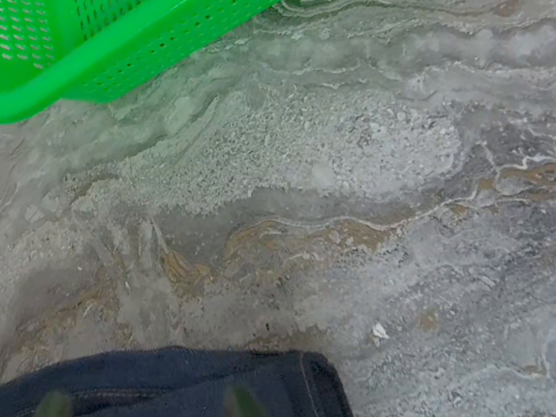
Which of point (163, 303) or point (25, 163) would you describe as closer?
point (163, 303)

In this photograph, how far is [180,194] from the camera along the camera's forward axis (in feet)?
1.045

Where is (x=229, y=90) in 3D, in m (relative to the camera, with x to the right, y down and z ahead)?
(-0.030, -0.066, 0.316)

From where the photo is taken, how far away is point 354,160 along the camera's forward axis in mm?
288

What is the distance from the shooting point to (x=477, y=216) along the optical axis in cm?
26.9

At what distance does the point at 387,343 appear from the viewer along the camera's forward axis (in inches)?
10.80

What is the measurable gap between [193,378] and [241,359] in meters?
0.025

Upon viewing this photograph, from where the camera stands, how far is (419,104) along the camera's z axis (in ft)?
0.923

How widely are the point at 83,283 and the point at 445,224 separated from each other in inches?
8.23

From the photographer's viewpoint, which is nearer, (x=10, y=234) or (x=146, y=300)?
(x=146, y=300)

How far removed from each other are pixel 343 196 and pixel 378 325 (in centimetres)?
5.8

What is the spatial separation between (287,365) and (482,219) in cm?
10.5

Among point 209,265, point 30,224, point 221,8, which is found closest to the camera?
point 221,8

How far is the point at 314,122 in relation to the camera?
297mm

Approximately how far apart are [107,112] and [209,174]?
0.089m

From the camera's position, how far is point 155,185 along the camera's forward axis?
32.5cm

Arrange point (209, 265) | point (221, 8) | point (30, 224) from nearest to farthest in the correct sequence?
point (221, 8) < point (209, 265) < point (30, 224)

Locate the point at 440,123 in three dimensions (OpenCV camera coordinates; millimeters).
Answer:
(73, -39, 278)

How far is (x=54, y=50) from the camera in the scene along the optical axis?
0.341 metres

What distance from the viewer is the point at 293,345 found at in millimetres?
288

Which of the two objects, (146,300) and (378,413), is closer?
(378,413)

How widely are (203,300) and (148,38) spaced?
0.458 ft

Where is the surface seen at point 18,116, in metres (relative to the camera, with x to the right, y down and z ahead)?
(-0.132, -0.042, 0.250)
